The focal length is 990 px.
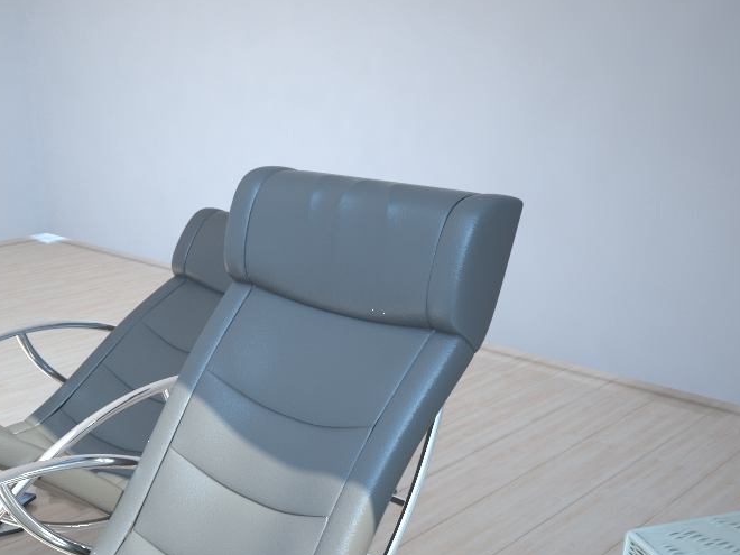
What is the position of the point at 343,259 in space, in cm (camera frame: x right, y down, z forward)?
(-6, -4, 220)

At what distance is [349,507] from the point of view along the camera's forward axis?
6.29ft

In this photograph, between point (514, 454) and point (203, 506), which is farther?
point (514, 454)

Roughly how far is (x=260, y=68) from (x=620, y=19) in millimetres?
2271

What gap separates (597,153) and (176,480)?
9.20ft

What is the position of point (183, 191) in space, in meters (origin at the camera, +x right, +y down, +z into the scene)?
(-1.21, -0.56, 6.46)

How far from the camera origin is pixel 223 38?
5925 millimetres

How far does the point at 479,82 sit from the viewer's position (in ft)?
15.6

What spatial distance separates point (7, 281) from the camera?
6.41 metres

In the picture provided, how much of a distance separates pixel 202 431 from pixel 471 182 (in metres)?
2.91

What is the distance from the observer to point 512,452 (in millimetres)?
3816

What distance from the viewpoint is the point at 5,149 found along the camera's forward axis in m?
7.37

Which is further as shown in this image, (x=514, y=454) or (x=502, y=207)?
(x=514, y=454)

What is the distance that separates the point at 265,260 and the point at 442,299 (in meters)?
0.54

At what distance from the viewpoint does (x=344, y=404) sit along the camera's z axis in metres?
2.08

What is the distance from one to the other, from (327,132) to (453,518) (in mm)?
2763

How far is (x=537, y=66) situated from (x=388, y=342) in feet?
9.04

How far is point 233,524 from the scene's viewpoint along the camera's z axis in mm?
2118

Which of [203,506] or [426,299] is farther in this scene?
[203,506]

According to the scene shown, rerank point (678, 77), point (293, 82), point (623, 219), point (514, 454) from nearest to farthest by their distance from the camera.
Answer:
1. point (514, 454)
2. point (678, 77)
3. point (623, 219)
4. point (293, 82)

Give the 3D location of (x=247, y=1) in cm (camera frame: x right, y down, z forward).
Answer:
(-70, -157, 573)

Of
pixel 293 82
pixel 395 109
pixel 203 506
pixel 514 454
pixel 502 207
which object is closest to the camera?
pixel 502 207

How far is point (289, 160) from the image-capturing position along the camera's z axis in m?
5.74
